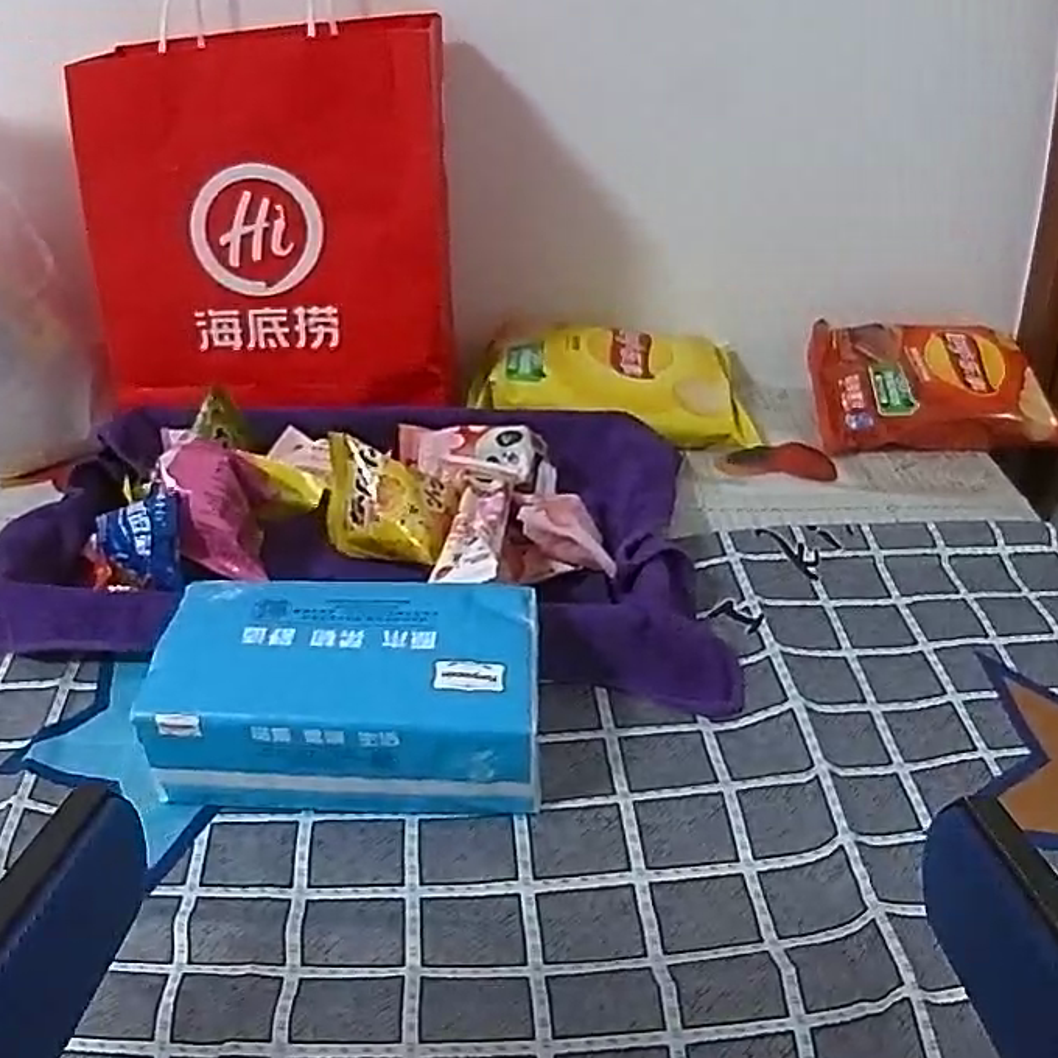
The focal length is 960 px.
Moving sideways, through which edge could the blue tissue pack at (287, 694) leave the frame only after the longer trip: right or left?
Right.
Sharing only one half of the picture, right or left, which half would mostly show the red paper bag at (262, 182)?
Left.
